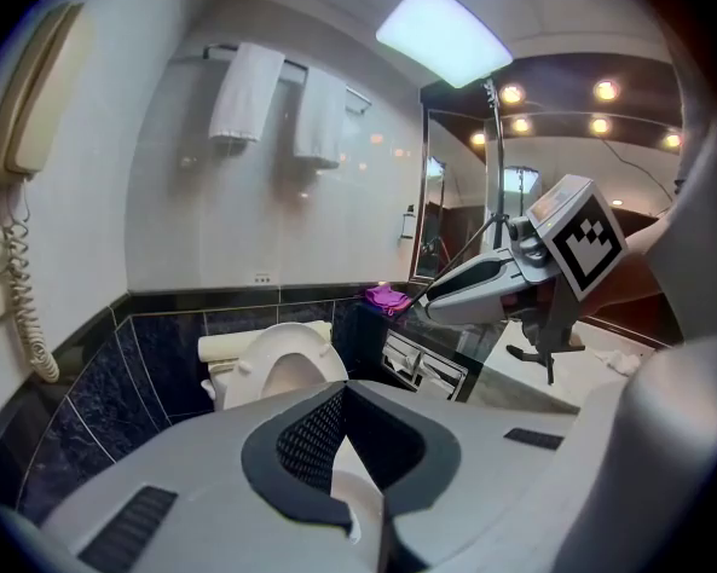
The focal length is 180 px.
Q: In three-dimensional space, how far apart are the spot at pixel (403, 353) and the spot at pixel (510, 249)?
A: approximately 54.1 cm
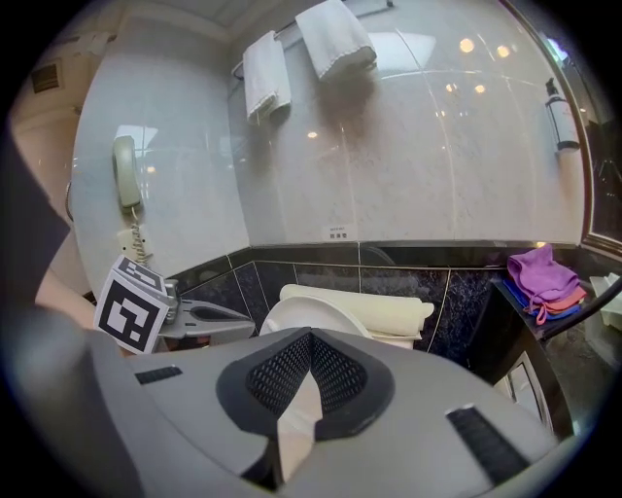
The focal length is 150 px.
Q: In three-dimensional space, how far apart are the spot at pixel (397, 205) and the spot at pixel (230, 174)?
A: approximately 60.2 cm
